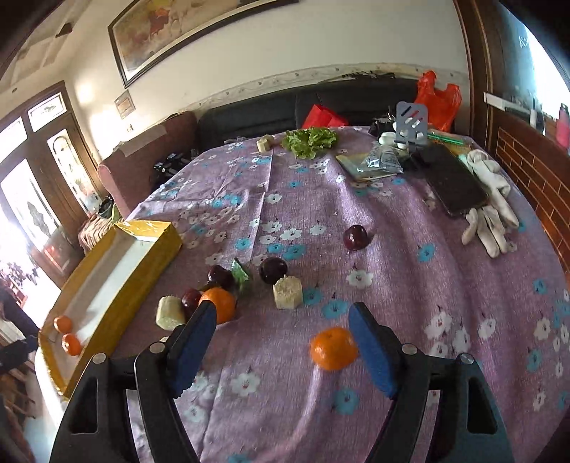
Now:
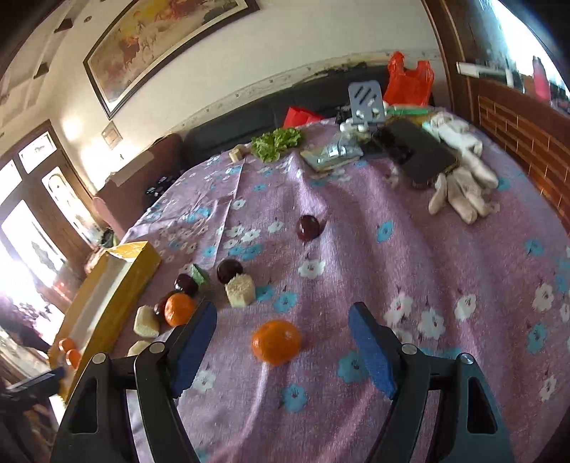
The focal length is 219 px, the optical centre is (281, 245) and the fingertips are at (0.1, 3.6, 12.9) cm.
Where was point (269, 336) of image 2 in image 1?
[336, 343]
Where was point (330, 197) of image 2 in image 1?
[374, 210]
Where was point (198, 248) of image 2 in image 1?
[229, 238]
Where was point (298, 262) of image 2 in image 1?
[345, 270]
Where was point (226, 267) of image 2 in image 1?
[272, 266]
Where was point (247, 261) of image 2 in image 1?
[289, 261]
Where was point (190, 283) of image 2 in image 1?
[226, 277]
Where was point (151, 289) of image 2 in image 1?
[173, 275]
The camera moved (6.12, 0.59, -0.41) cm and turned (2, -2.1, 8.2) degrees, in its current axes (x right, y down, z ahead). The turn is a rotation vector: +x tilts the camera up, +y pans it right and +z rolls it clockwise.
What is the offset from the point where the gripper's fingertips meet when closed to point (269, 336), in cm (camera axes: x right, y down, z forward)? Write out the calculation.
Same point in image 1: (336, 343)
Lens distortion: too large to triangulate
Depth: about 14.1 cm
Right of the camera: about -0.8 cm
Down from the camera: about 6.2 cm
Offset = (right, down, depth) - fingertips = (-0.8, 6.2, 14.1) - (0.1, 3.6, 12.9) = (-0.9, 2.6, 1.2) cm
If I closed now, would that point be between the fingertips? no
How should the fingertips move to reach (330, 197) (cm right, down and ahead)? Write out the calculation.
Same point in image 1: (374, 210)
Lens distortion: too large to triangulate
Depth: about 26.0 cm
Right of the camera: about 6.0 cm
Down from the camera: about -5.9 cm
Offset = (right, down, depth) - fingertips = (6.0, -5.9, 26.0) - (0.1, 3.6, 12.9) = (5.9, -9.5, 13.1) cm
If I closed now, would that point be between the fingertips? no
